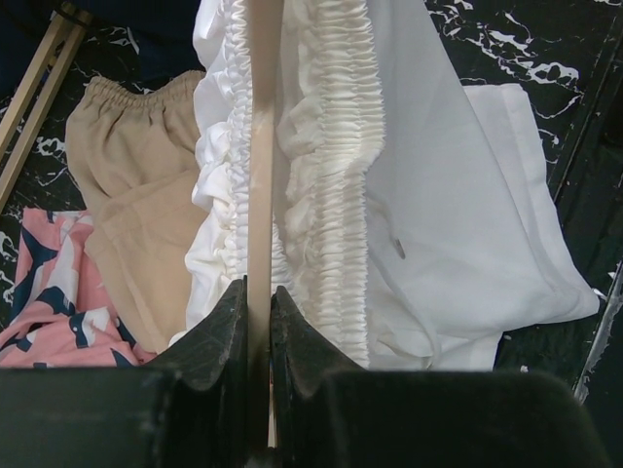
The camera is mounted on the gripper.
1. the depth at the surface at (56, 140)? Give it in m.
About 0.485 m.
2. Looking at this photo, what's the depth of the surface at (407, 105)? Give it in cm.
About 33.5 cm.
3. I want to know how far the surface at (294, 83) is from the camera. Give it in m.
About 0.175 m.
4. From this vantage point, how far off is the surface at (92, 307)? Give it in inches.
About 16.2 in.
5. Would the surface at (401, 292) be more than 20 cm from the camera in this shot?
Yes.
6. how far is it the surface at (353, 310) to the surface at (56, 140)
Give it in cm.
About 48.6 cm.
